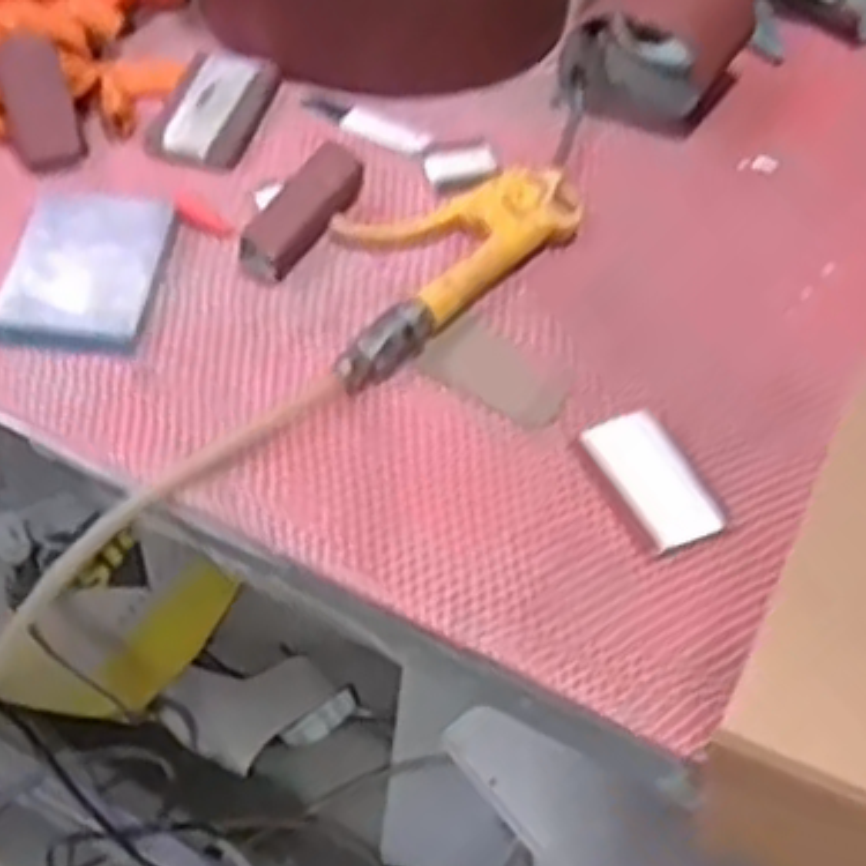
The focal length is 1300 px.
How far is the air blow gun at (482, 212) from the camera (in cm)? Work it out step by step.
Edge pixels: (577, 103), (349, 393)
Actual size ~ 18.8 cm
Size in pixels = sqrt((577 - 349)**2 + (393 - 103)**2) = 369 px
Depth = focal length * actual size / size in pixels = 1300 * 18.8 / 369 = 66.2 cm
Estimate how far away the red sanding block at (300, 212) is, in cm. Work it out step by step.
Edge pixels: (354, 153), (245, 272)
Actual size ~ 8.0 cm
Size in pixels = sqrt((354 - 245)**2 + (272 - 153)**2) = 161 px
Depth = focal length * actual size / size in pixels = 1300 * 8.0 / 161 = 64.6 cm
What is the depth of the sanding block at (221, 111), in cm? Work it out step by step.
Edge pixels: (245, 57), (183, 164)
Actual size ~ 6.7 cm
Size in pixels = sqrt((245 - 183)**2 + (164 - 57)**2) = 124 px
Depth = focal length * actual size / size in pixels = 1300 * 6.7 / 124 = 70.2 cm
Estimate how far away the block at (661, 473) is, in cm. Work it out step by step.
Edge pixels: (608, 419), (697, 542)
Actual size ~ 6.7 cm
Size in pixels = sqrt((697 - 608)**2 + (542 - 419)**2) = 152 px
Depth = focal length * actual size / size in pixels = 1300 * 6.7 / 152 = 57.3 cm
